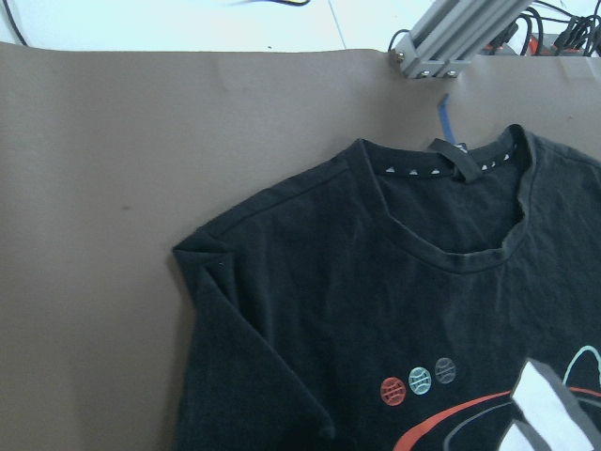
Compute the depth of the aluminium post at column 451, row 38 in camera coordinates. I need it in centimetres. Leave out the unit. 35.6
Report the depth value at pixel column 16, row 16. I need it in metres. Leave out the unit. 0.391
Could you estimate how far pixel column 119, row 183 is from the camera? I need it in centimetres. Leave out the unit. 27.4
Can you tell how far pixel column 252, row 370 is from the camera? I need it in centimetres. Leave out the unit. 26.2
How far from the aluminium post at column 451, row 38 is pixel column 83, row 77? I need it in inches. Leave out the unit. 11.0
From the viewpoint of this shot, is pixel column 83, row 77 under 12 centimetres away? no
